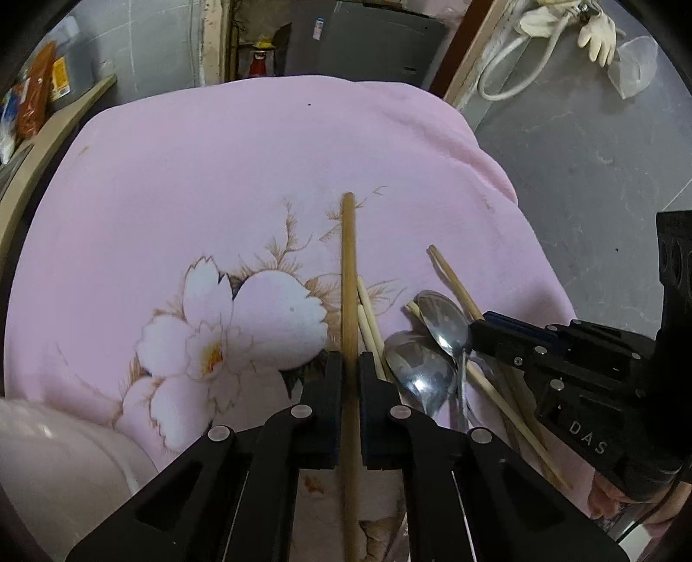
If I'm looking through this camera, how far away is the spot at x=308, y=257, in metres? 0.143 m
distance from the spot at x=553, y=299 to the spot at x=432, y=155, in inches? 6.7 in
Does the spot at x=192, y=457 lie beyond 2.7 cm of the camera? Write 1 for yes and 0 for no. 1
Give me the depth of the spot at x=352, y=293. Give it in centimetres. 13.8 cm
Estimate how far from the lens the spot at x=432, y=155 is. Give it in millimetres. 214 mm
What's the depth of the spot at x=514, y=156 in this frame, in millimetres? 628 mm
